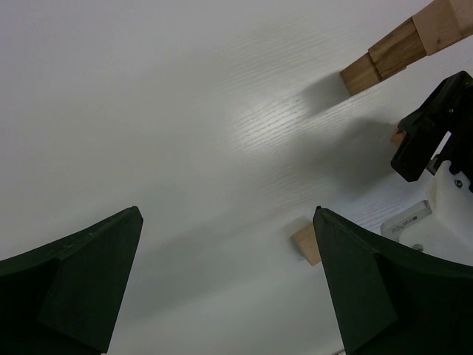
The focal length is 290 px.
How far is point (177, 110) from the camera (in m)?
0.305
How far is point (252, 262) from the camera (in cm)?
31.9
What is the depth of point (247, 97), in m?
0.310
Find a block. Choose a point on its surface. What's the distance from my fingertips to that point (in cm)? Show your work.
Where the fingertips would meet: pixel (226, 214), depth ≈ 14.9 cm
Block: pixel (360, 75), depth ≈ 28.5 cm
Forward = object depth - fingertip depth = 28.5 - 14.9 = 13.6 cm
Right of the fingertips ≈ 12.6 cm
Down from the fingertips ≈ -11.9 cm
Total distance = √(forward² + right² + down²) = √(13.6² + 12.6² + (-11.9)²) = 22.0 cm
